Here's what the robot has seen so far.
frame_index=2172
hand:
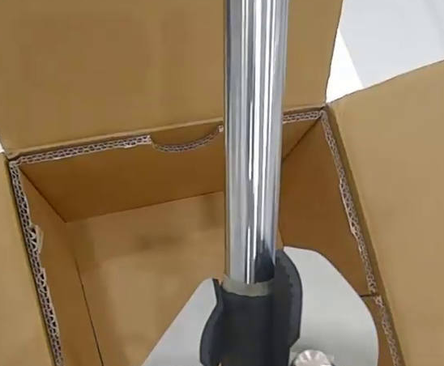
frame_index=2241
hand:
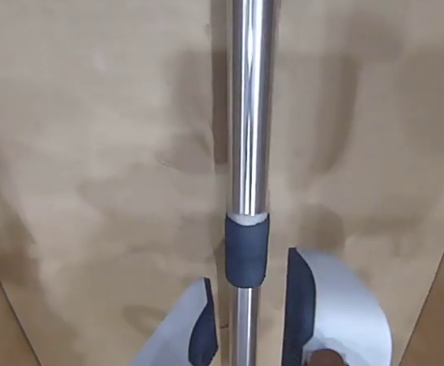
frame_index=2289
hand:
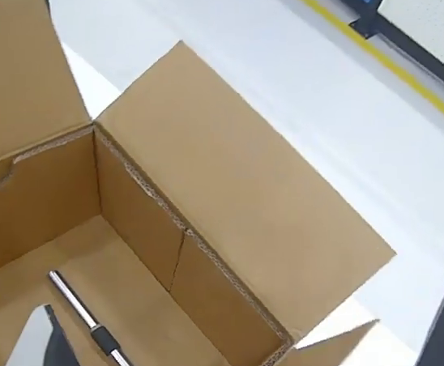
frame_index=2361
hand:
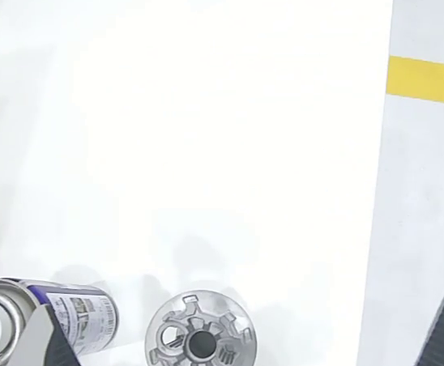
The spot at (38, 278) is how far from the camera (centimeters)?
Roughly 26.1 centimetres
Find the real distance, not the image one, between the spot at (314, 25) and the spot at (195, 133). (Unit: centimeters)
Roughly 11.3 centimetres
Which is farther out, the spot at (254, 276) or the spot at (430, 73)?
The spot at (430, 73)
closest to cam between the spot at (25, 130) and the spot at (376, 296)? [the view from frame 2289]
The spot at (25, 130)
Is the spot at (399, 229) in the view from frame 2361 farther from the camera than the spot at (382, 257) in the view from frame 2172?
Yes
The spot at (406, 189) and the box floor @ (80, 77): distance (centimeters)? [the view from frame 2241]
Roughly 14.1 centimetres
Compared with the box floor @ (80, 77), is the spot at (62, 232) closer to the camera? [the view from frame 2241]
No
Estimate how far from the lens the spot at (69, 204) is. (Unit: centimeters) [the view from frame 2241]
Roughly 17.7 centimetres
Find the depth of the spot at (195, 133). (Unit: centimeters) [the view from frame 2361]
Roughly 27.5 centimetres
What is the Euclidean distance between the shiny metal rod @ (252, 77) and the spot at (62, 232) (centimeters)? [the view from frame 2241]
Roughly 11.7 centimetres
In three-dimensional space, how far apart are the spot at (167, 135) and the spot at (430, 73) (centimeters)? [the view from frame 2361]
Roughly 84.7 centimetres
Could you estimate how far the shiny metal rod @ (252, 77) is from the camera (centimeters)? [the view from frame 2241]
Roughly 12.0 centimetres
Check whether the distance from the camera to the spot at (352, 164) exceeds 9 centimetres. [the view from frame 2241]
Yes
